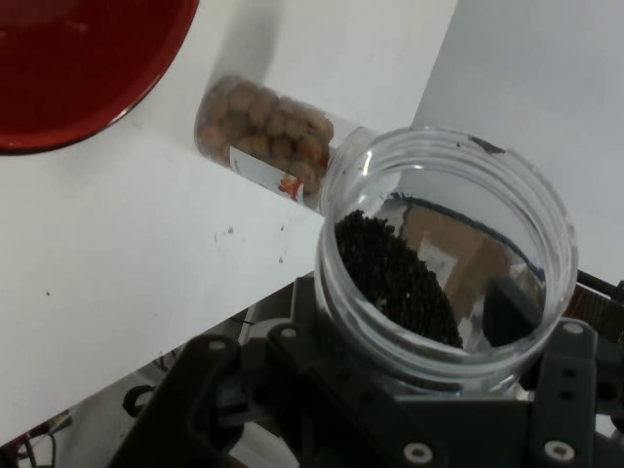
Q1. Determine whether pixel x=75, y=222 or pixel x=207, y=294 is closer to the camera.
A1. pixel x=75, y=222

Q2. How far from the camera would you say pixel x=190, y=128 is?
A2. 39.6 cm

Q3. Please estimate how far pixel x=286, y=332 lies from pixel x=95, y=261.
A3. 26.3 cm

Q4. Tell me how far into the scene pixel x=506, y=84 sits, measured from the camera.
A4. 105.9 cm

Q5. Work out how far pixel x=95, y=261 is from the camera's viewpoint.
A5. 37.1 cm

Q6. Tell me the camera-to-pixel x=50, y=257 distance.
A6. 33.7 cm

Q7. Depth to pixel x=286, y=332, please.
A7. 14.2 cm

